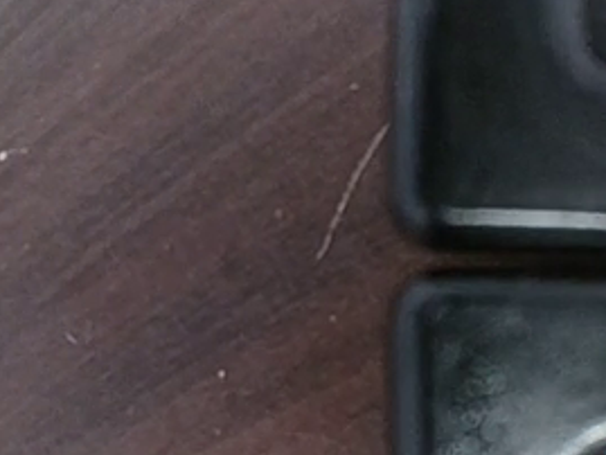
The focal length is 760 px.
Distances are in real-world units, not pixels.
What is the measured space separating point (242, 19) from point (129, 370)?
92mm

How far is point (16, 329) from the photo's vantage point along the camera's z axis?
20.2 centimetres

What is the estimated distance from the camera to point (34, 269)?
201 mm

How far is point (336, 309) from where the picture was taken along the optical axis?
17.4 centimetres

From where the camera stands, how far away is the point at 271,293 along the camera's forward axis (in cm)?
17.9

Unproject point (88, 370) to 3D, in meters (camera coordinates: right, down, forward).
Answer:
(-0.057, 0.036, 0.194)

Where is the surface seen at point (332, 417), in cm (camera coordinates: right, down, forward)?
(0.6, 4.4, 17.3)

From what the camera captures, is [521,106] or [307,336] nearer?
[521,106]

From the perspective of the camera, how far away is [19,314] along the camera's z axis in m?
0.202

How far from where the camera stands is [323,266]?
176 mm

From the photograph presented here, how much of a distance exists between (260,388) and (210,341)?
0.017m

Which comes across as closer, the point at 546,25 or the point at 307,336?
the point at 546,25

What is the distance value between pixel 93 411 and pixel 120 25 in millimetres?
101

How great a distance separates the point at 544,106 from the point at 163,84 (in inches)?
6.49

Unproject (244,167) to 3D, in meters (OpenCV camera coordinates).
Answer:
(-0.014, -0.014, 0.184)

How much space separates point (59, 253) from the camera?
0.199 m

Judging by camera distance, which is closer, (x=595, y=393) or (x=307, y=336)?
(x=595, y=393)

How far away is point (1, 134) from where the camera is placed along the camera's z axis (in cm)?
20.8

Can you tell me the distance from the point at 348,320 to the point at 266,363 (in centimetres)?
2.2

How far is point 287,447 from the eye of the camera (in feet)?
0.576
